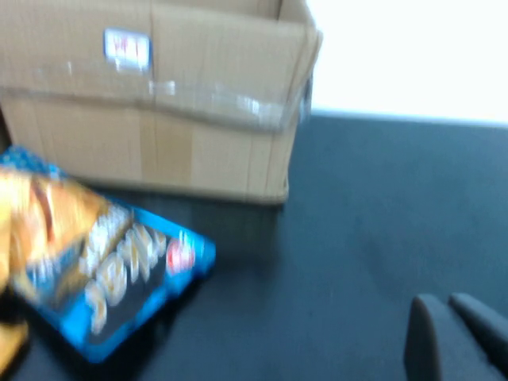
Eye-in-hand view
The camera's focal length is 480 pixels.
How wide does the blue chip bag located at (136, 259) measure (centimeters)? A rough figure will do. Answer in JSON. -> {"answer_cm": 8}
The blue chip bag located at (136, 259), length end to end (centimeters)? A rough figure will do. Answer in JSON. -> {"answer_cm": 13}
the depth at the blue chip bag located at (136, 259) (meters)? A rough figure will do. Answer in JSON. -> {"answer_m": 0.39}
